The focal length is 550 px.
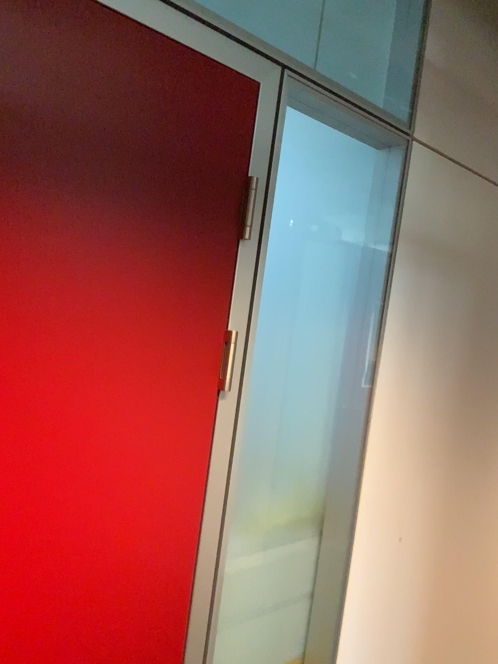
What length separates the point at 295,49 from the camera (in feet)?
6.05

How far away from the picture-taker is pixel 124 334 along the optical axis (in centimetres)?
94

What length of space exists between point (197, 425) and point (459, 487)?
3.87ft

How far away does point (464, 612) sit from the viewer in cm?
201

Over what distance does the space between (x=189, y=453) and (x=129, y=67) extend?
696mm

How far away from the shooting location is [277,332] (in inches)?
51.9

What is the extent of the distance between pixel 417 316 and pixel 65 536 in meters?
1.07

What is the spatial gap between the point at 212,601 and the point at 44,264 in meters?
0.79

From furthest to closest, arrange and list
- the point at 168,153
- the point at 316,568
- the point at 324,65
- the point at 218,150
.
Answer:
the point at 324,65 → the point at 316,568 → the point at 218,150 → the point at 168,153

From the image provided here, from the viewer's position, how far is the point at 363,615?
1554mm

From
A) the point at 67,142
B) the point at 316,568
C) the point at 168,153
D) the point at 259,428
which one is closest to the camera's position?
the point at 67,142

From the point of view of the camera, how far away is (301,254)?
53.3 inches

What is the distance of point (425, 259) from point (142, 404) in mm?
945

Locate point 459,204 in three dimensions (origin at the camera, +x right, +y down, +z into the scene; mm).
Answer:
(625, -355, 1637)

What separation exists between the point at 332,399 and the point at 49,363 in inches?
34.8

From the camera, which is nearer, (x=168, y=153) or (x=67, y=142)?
(x=67, y=142)

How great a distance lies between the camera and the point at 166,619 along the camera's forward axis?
3.56 feet

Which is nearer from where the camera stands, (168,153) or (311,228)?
(168,153)

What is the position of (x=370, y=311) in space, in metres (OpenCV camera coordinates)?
(0.32, -0.04, 1.46)

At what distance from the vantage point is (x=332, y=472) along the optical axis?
152 centimetres

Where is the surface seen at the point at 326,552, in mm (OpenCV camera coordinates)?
(214, 619, 1503)

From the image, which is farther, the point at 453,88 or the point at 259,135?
the point at 453,88

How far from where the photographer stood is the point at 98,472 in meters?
0.94
